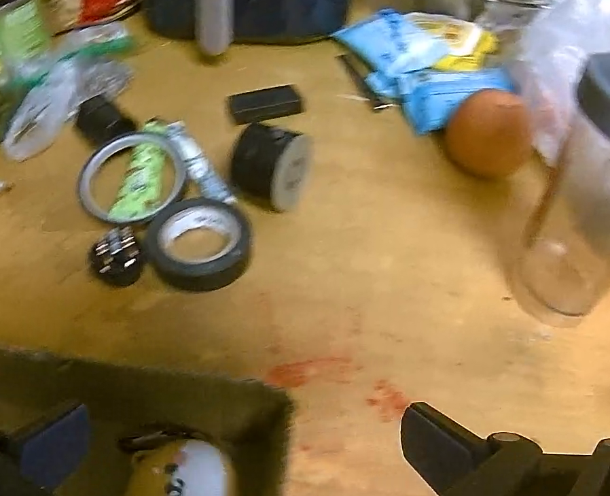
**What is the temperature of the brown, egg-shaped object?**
The photo cannot show that.

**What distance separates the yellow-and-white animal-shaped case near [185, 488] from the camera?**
Around 20.1 cm.

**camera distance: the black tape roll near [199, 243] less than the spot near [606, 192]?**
no

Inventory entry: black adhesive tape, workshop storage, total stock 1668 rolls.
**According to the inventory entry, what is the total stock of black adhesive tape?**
1668 rolls

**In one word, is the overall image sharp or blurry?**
Blurry

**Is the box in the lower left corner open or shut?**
It is open.

